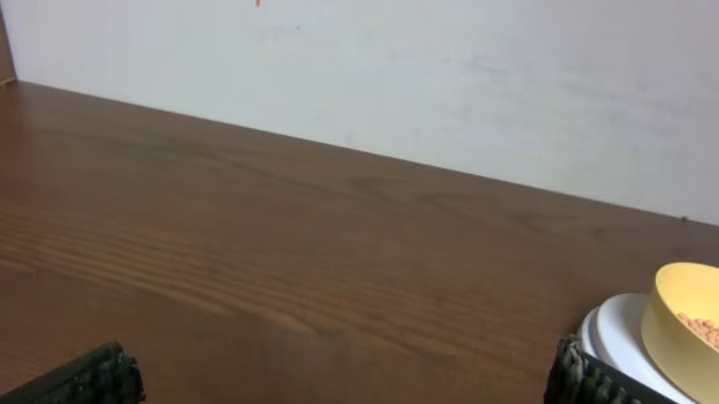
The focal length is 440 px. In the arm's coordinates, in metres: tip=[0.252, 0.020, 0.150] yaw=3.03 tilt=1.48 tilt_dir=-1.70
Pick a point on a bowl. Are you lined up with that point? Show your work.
Bowl: at (700, 291)
Where the gripper would land if it went straight down: below the picture
Error right in the picture ≈ 0.286 m
Error up in the picture ≈ 0.186 m
Picture right, in the arm's axes = (cos(yaw), sin(yaw)) = (cos(3.03), sin(3.03)) = (-0.994, 0.111)
Picture up, in the arm's axes = (-sin(yaw), cos(yaw)) = (-0.111, -0.994)
Move = error right * picture right + error up * picture up = 0.286 * (-0.994, 0.111) + 0.186 * (-0.111, -0.994) = (-0.305, -0.153) m
Goal = tip + move = (0.252, 0.020) + (-0.305, -0.153) = (-0.053, -0.133) m
Distance to move = sqrt((-0.305)^2 + (-0.153)^2) = 0.341 m
Lined up (within 0.02 m)? 0.341 >= 0.02, so no
